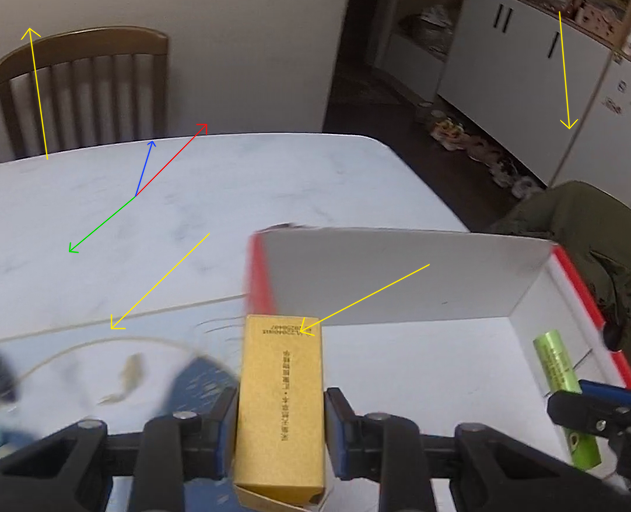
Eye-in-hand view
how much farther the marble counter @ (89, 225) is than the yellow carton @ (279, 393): 28 cm.
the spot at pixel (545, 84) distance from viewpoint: 179 cm.
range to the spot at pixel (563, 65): 167 cm.
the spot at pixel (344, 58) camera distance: 298 cm.
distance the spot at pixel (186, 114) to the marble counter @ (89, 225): 90 cm.
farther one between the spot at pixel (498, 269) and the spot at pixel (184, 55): The spot at pixel (184, 55).
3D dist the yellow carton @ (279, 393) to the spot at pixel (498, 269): 29 cm.
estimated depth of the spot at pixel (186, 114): 122 cm.
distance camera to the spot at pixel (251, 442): 13 cm.
